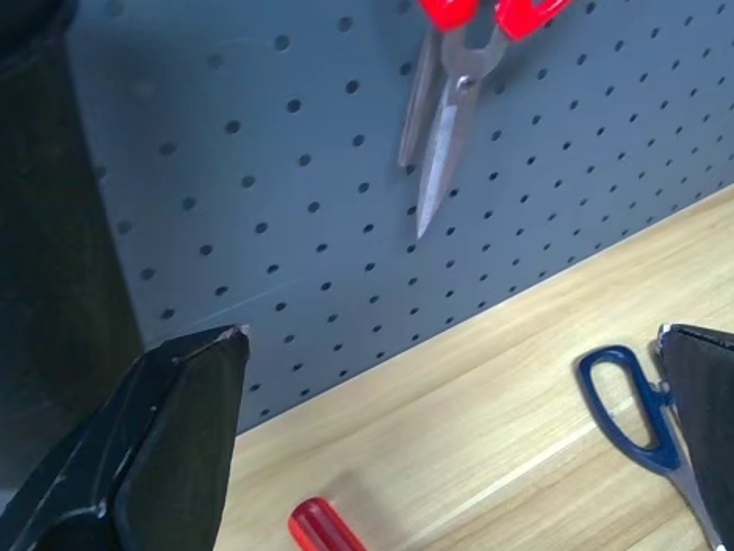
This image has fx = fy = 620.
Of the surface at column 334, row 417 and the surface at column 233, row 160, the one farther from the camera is the surface at column 334, row 417.
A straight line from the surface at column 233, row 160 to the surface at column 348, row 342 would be 129 millimeters long.
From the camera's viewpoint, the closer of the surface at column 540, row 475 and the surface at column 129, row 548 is the surface at column 129, row 548.
